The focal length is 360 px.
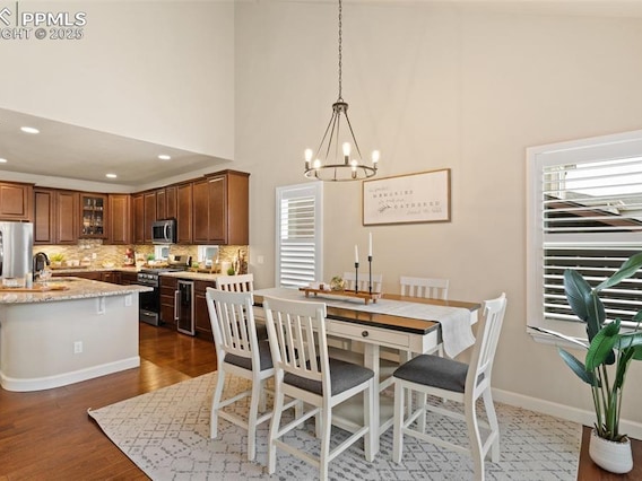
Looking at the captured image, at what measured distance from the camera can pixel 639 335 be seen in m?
2.13

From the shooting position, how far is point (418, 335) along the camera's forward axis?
2.18m

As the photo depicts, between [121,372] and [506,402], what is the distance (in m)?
3.91

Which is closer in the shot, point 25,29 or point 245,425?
point 245,425

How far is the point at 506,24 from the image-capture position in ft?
10.4

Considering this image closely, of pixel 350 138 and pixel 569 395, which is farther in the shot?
pixel 350 138

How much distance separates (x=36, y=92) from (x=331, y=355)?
3.92 metres

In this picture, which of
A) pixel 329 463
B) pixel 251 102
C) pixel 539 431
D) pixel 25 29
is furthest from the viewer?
pixel 251 102

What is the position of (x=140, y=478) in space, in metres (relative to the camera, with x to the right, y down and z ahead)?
(-1.10, 1.45, 2.14)

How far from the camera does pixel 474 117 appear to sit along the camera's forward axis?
3.37 metres

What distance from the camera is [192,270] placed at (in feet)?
20.8

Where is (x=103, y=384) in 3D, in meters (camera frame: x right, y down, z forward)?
(-2.21, 1.46, 3.54)

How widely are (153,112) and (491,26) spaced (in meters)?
3.93

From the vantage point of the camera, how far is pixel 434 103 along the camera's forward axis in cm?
357

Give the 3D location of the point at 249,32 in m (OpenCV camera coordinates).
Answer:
(-1.09, -3.16, 5.37)

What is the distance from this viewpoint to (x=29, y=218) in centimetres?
617

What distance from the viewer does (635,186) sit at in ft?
8.72

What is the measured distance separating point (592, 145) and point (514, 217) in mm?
744

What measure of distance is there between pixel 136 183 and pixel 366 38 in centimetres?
601

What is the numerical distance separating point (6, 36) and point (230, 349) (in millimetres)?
3767

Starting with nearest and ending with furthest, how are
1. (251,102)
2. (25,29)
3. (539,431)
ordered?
(539,431) < (25,29) < (251,102)

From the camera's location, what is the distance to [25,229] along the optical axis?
5911 millimetres

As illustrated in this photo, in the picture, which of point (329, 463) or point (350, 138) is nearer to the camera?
point (329, 463)
